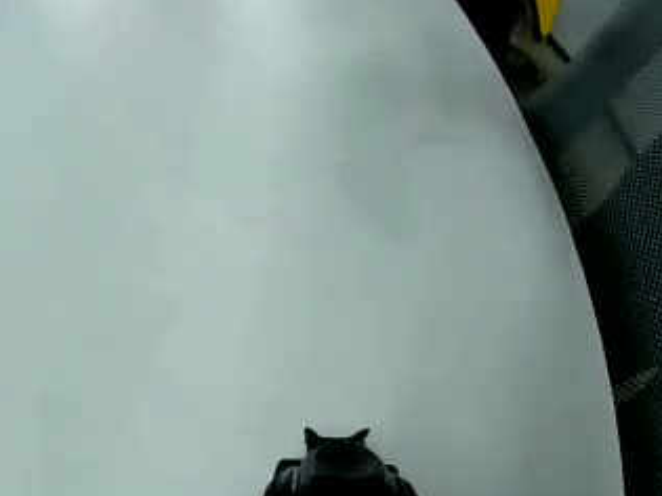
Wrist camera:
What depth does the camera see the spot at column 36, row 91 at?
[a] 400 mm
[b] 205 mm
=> [a] 400 mm
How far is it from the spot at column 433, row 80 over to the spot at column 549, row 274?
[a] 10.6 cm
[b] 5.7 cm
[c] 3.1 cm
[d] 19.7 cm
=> [d] 19.7 cm
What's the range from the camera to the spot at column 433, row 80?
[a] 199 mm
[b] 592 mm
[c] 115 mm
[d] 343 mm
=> [d] 343 mm
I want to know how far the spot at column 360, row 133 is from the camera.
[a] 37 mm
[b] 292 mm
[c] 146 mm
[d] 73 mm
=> [b] 292 mm
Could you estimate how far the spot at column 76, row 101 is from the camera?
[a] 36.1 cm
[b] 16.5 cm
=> [a] 36.1 cm
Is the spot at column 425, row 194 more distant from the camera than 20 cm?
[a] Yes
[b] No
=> [a] Yes
